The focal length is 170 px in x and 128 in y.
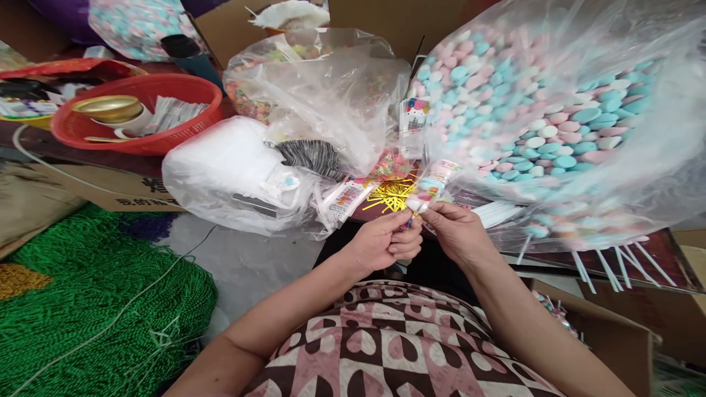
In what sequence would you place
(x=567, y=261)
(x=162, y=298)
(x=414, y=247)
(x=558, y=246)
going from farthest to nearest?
(x=162, y=298) > (x=567, y=261) > (x=558, y=246) > (x=414, y=247)

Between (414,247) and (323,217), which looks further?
(323,217)

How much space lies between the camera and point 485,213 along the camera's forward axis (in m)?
0.327

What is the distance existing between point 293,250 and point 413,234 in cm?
83.3

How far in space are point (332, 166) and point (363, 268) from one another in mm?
239

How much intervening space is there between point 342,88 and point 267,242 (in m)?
0.889

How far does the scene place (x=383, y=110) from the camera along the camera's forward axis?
290 mm

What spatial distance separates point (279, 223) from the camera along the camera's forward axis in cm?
27.9

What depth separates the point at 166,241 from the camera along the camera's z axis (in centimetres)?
92.7

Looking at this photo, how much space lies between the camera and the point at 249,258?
863 millimetres

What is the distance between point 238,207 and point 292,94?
282mm

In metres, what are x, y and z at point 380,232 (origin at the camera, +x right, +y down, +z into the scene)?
(0.037, 0.055, 0.212)

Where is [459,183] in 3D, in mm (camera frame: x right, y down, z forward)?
(207, -37, 328)

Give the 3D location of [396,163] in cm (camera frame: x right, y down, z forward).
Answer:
(8.8, -9.1, 33.4)

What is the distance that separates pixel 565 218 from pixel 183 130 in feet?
2.288

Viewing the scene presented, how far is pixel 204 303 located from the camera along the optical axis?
728 mm

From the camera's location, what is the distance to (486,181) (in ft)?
1.074

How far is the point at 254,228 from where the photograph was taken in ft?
0.894

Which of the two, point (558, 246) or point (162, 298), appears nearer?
point (558, 246)

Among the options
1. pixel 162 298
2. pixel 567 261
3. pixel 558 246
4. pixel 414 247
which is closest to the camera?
pixel 414 247

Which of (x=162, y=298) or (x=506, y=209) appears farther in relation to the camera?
(x=162, y=298)

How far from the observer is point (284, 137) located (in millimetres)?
347

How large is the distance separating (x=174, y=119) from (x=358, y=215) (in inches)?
19.01
